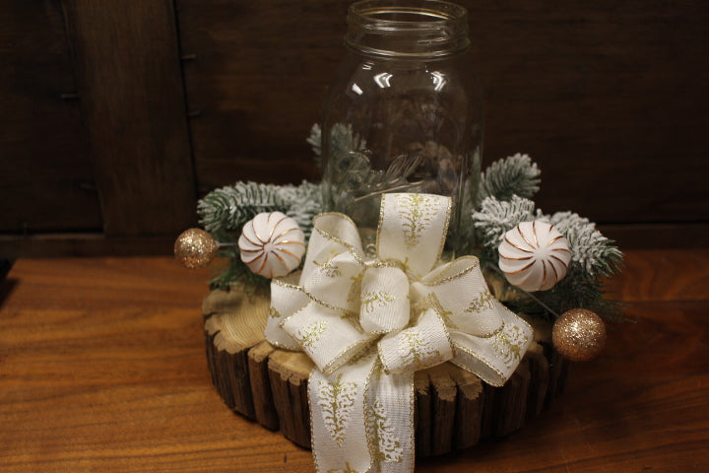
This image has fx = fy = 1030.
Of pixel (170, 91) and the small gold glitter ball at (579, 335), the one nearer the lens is the small gold glitter ball at (579, 335).
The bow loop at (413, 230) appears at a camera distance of 594 mm.
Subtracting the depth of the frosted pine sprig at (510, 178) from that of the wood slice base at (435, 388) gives -102 mm.
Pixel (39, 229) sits 817 mm from the camera.
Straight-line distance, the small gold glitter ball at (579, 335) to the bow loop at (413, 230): 111 mm.
